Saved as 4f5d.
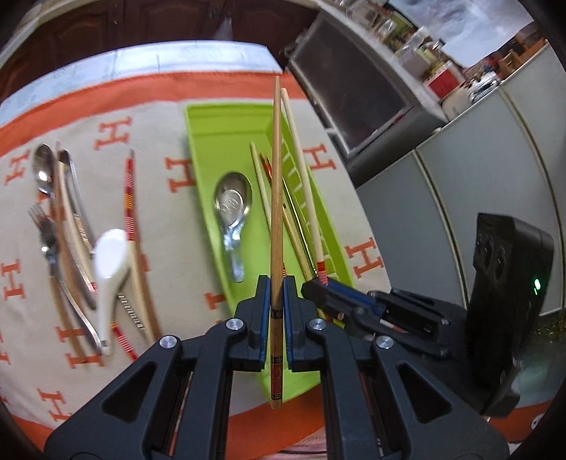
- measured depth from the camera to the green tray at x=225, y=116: 9 inches.
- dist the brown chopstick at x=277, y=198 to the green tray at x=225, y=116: 6 inches.
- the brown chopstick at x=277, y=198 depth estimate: 5 inches.
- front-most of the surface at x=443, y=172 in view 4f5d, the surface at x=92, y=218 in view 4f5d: The surface at x=92, y=218 in view 4f5d.
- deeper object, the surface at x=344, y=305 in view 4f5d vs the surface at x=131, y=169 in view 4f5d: The surface at x=131, y=169 in view 4f5d.
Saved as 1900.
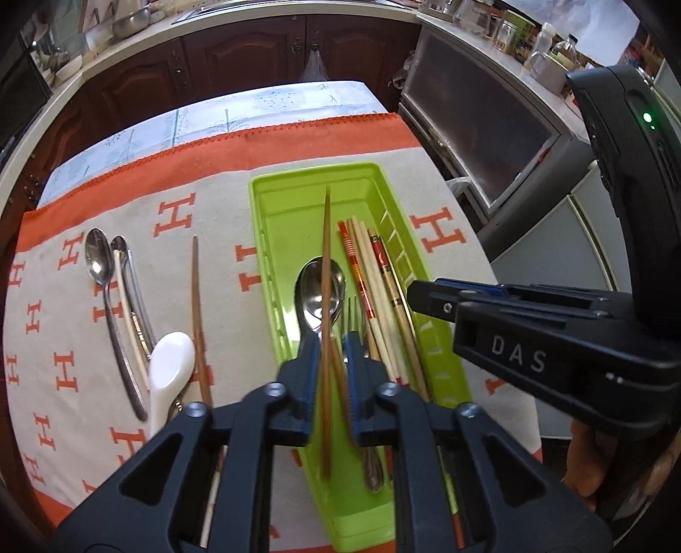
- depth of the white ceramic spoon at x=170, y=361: 6 inches.
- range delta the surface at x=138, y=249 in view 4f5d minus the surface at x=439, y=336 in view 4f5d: 3 inches.
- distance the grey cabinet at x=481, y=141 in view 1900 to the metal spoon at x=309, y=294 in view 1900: 24 inches.
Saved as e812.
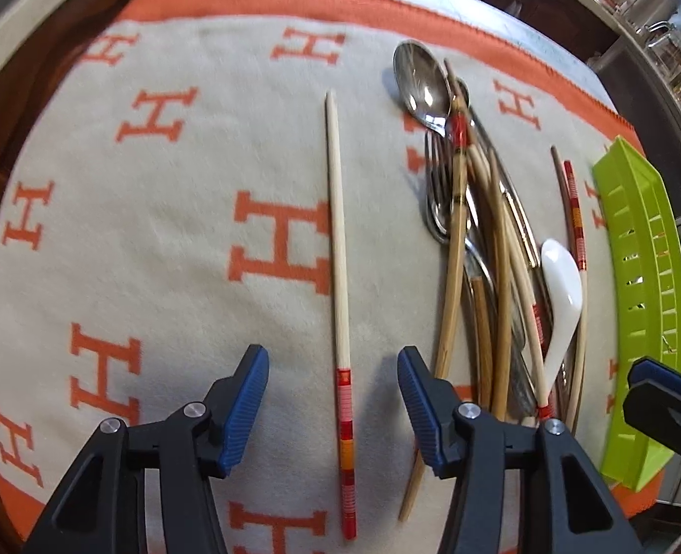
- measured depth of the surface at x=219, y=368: 4 inches.
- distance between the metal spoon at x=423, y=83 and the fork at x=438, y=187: 3 inches.
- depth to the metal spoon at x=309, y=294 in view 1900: 8 inches.
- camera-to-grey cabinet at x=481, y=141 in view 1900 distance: 20 inches.
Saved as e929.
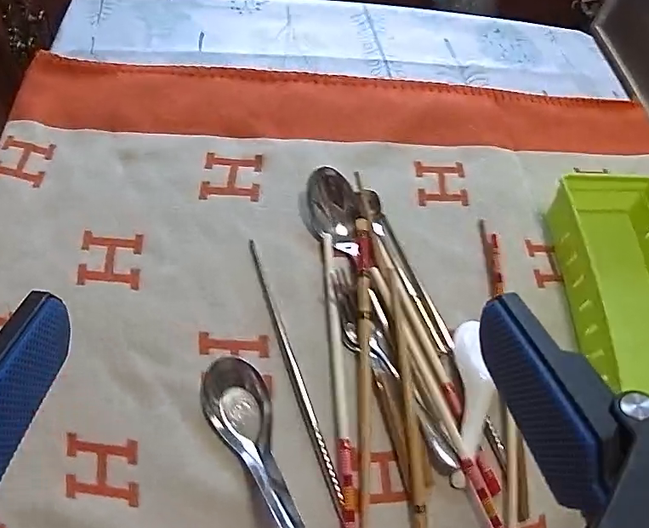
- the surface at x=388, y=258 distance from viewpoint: 15 inches.
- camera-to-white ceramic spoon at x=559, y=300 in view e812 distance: 5 inches.
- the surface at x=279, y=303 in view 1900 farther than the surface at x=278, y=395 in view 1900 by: 5 inches.
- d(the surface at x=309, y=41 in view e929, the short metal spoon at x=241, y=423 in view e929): 14 inches.
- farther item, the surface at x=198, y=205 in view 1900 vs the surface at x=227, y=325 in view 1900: The surface at x=198, y=205 in view 1900.
